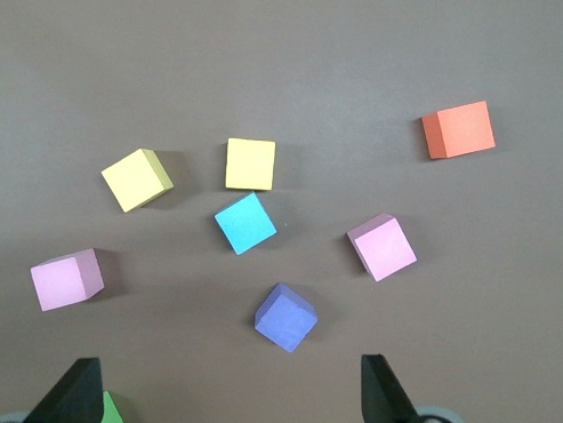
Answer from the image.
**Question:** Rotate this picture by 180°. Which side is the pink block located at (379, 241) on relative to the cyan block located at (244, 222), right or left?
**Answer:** left

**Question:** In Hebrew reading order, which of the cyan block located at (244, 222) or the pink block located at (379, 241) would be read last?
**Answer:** the cyan block

